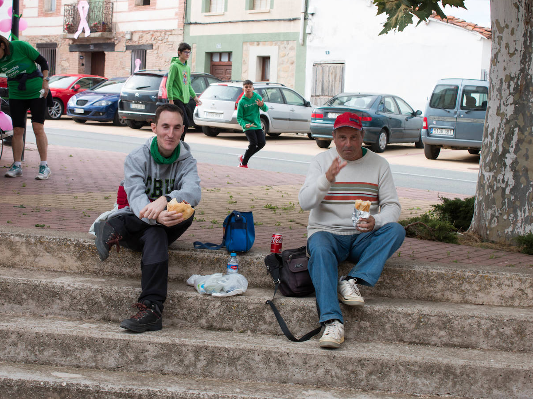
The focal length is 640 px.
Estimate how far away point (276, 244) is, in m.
4.30
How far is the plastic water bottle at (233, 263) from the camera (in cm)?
412.9
